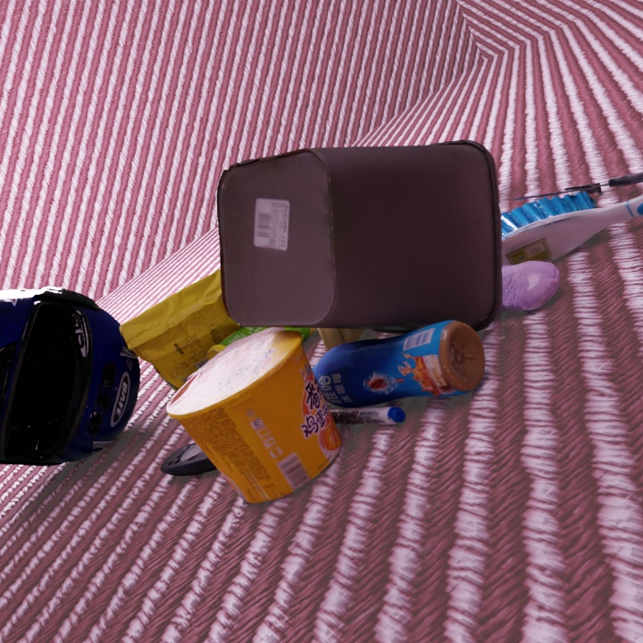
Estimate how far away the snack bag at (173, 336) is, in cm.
112.5
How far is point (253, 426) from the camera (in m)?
0.688
